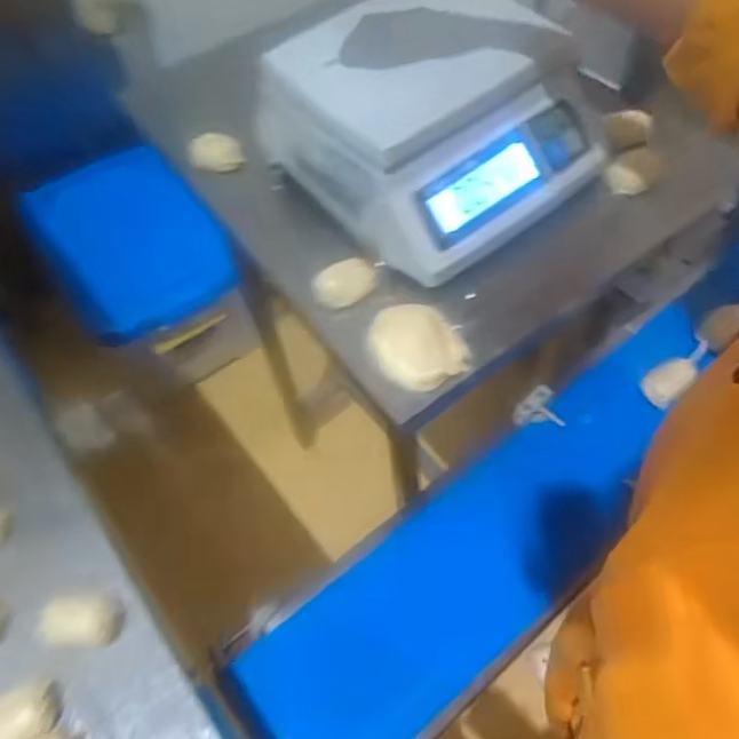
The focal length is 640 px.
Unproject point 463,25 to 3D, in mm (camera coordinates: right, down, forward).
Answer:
(96, -349, 650)

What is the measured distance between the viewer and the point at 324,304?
590 millimetres

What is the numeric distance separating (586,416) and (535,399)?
5.8cm

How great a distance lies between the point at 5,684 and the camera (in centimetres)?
53.6

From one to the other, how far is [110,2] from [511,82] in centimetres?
114.2

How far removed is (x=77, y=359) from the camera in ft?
6.361

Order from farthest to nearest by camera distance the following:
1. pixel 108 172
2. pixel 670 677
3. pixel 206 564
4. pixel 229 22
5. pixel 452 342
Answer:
pixel 108 172, pixel 206 564, pixel 229 22, pixel 452 342, pixel 670 677

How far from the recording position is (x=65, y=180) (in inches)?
69.91

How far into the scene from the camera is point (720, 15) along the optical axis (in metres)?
0.397

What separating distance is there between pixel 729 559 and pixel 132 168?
187.7 centimetres

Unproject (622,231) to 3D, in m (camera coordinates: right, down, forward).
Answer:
(0.255, -0.139, 0.644)

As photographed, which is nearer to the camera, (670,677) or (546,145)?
(670,677)

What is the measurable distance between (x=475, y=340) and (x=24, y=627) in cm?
46.8

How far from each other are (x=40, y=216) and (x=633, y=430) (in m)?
1.742

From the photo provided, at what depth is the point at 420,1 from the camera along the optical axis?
63.6 centimetres

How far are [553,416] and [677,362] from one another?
15.4 centimetres

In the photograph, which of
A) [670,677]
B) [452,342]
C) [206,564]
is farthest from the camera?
[206,564]

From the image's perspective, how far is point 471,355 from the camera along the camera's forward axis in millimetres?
561

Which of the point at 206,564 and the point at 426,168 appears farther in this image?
the point at 206,564

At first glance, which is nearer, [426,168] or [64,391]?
[426,168]

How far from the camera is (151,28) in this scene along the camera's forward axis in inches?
55.78

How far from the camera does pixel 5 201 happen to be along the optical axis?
2049 millimetres

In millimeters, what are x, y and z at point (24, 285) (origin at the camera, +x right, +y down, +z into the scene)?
(-1053, -257, 1954)
